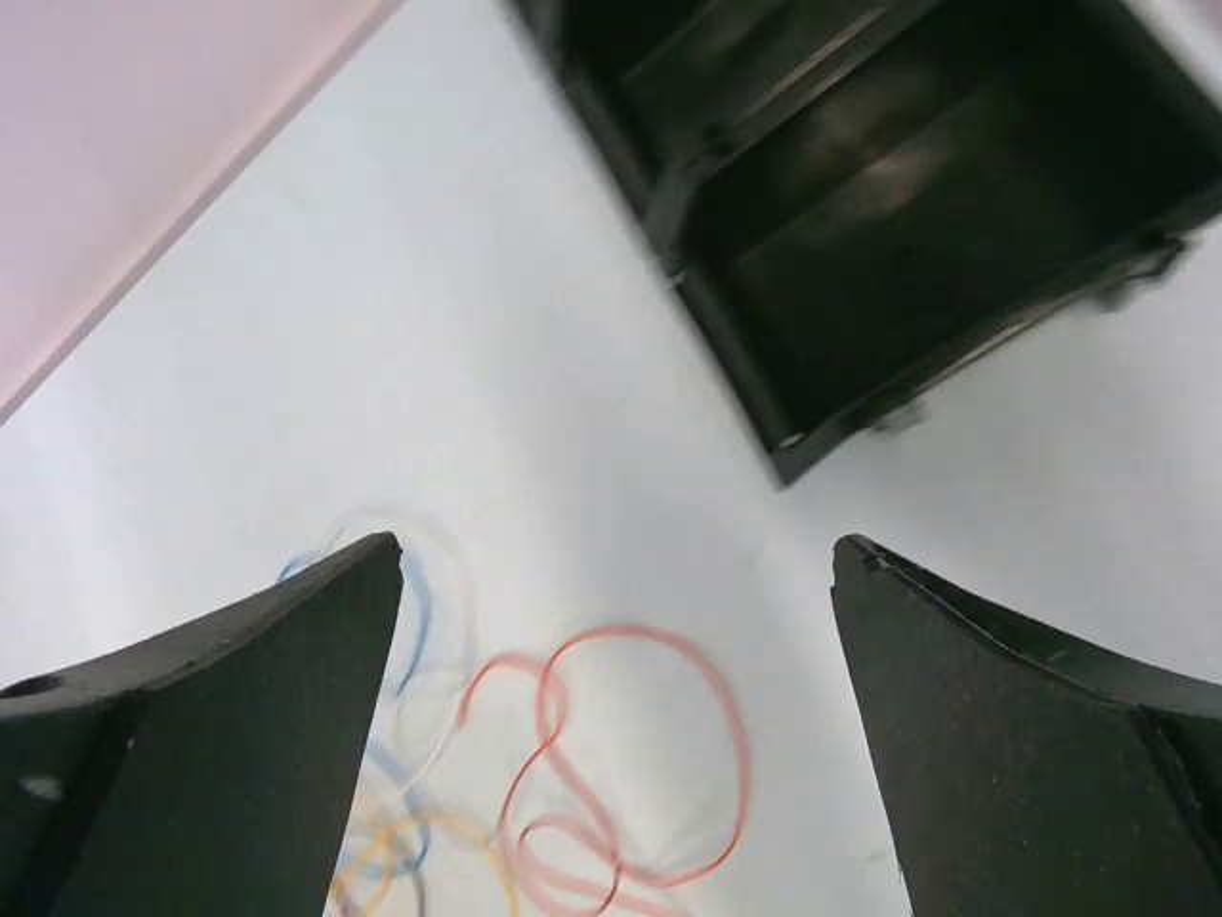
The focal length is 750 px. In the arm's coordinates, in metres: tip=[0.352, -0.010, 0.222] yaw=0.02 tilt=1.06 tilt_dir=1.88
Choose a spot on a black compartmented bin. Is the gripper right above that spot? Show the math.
Black compartmented bin: at (871, 186)
Spot straight below the gripper: (832, 543)
Offset right in the image ≈ 0.026 m
Offset up in the image ≈ 0.153 m
Image right, in the arm's axes = (cos(yaw), sin(yaw)) = (cos(0.02), sin(0.02)) = (1.000, 0.020)
Image up, in the arm's axes = (-sin(yaw), cos(yaw)) = (-0.020, 1.000)
Move = offset right × image right + offset up × image up = 0.026 × (1.000, 0.020) + 0.153 × (-0.020, 1.000) = (0.023, 0.154) m
Target = tip + move = (0.352, -0.010) + (0.023, 0.154) = (0.375, 0.144) m
Length of the move = √(0.023² + 0.154²) = 0.156 m
Lined up (within 0.02 m)? 0.156 ≥ 0.02, so no
